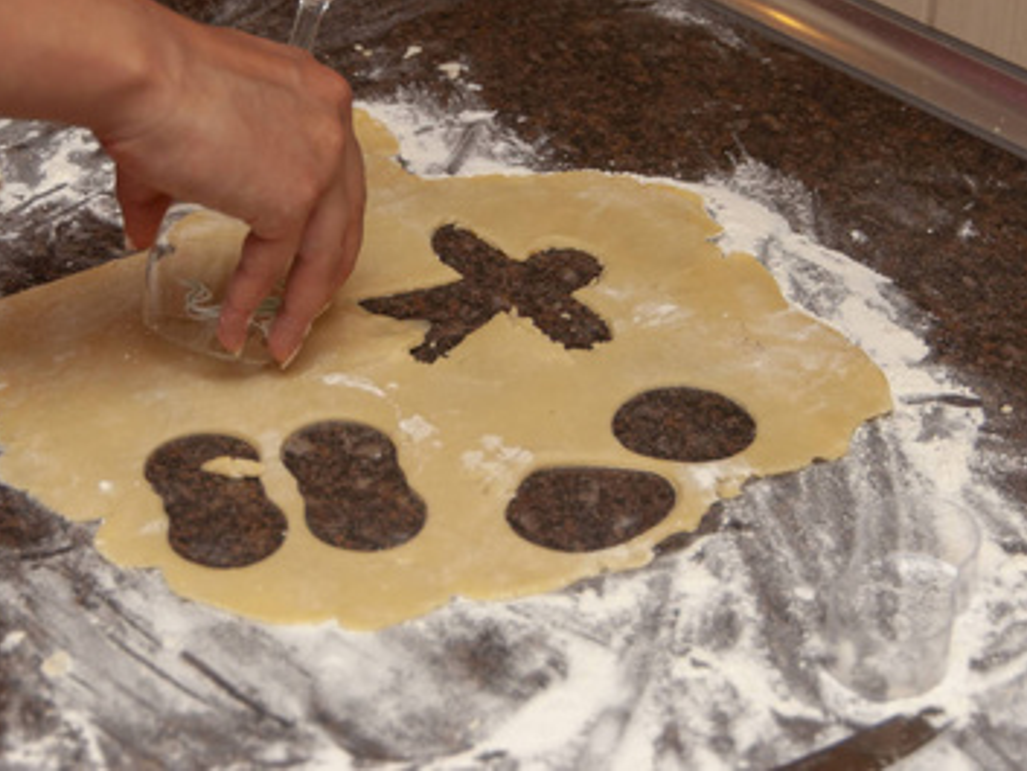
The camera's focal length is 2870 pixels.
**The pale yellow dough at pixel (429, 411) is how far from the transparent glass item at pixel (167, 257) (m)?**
0.14 m

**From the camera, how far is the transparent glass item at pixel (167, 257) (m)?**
1.27 m

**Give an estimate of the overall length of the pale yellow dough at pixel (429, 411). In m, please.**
0.38 m

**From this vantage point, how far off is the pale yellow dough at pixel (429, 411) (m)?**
1.24 m

